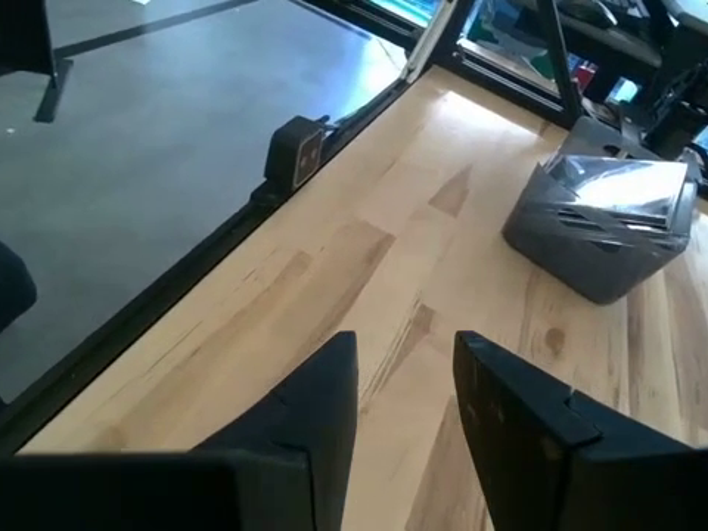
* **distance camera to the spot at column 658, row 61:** 93.7 cm.
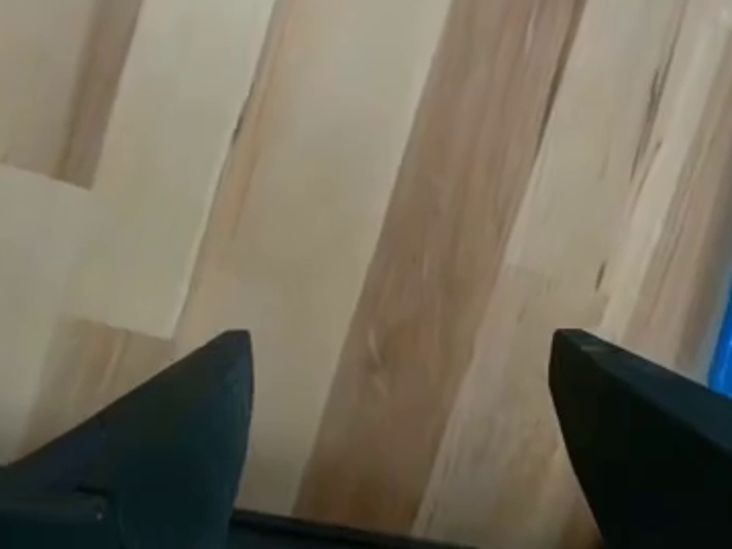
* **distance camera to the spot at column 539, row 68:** 21.3 cm.
